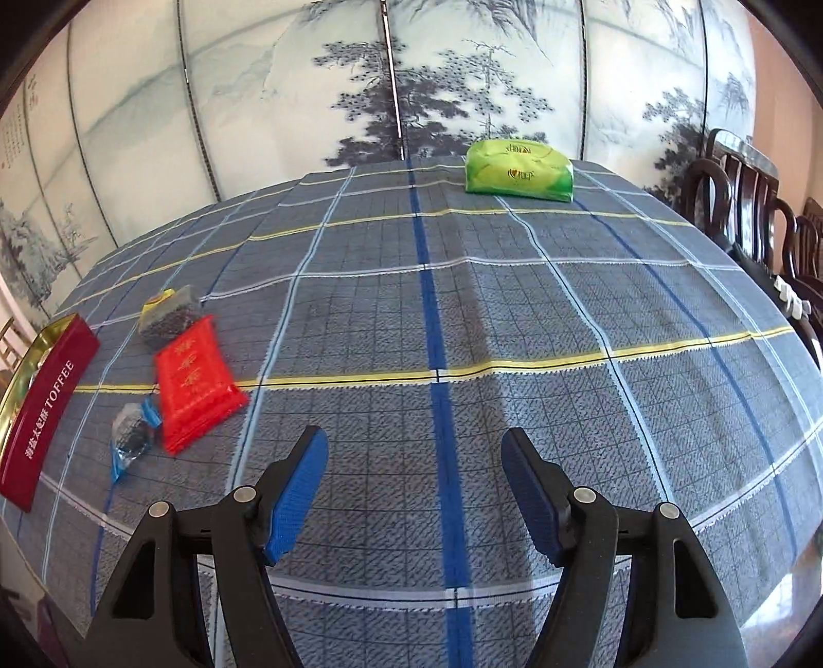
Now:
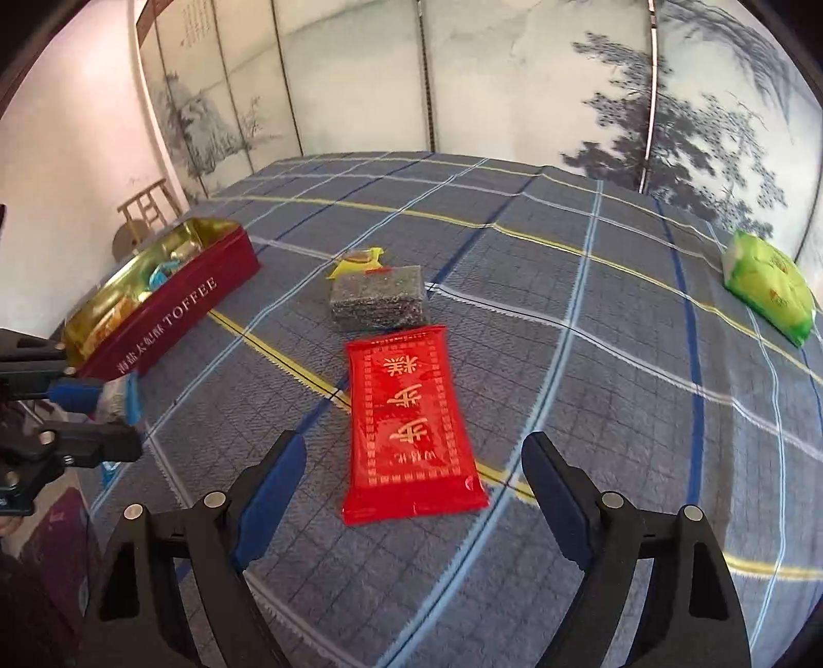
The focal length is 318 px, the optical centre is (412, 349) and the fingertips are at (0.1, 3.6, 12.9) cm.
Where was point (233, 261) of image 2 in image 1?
[80, 345]
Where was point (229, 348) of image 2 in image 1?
[91, 402]
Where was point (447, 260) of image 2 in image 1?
[216, 276]
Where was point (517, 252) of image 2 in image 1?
[267, 248]
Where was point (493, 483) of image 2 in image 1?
[250, 388]
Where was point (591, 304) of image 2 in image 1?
[322, 254]
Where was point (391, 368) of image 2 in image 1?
[178, 352]
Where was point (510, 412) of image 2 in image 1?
[259, 343]
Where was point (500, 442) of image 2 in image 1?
[253, 363]
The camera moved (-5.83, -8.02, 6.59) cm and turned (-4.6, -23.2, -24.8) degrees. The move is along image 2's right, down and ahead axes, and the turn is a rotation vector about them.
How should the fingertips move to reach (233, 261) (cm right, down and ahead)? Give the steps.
Same point in image 1: (80, 345)
Lens distortion: too large to triangulate
Estimated depth: about 25.8 cm
Right of the camera: about -17.0 cm
Down from the camera: about -8.3 cm
From the fingertips = (right, down, depth) - fingertips = (-17.0, -8.3, 25.8) - (0.1, 3.6, 12.9) = (-17.1, -11.9, 12.9) cm
Between the fingers? no
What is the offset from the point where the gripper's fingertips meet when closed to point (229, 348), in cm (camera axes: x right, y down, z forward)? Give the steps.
Same point in image 1: (91, 402)
Lens distortion: too large to triangulate
Estimated depth: about 21.5 cm
Right of the camera: about -14.1 cm
Down from the camera: about 0.0 cm
From the fingertips = (right, down, depth) - fingertips = (-14.1, 0.0, 21.5) - (0.1, 3.6, 12.9) = (-14.2, -3.6, 8.6) cm
Between the fingers? no
